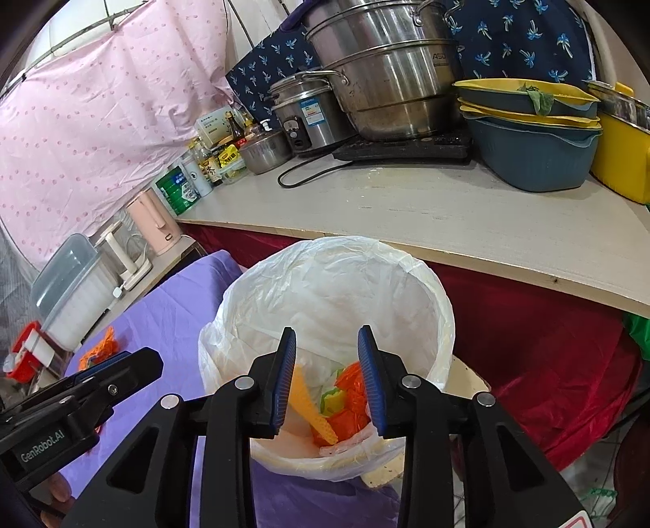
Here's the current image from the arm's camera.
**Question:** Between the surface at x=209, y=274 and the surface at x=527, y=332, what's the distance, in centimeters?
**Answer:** 51.9 cm.

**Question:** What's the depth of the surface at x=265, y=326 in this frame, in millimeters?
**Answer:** 315 mm.

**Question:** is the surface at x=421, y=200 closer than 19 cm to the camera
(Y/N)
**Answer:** N.

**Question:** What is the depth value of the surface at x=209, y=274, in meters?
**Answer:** 0.455 m.

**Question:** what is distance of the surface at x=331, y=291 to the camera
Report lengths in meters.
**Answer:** 0.344 m.

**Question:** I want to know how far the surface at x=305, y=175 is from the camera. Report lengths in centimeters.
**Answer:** 56.6 cm.

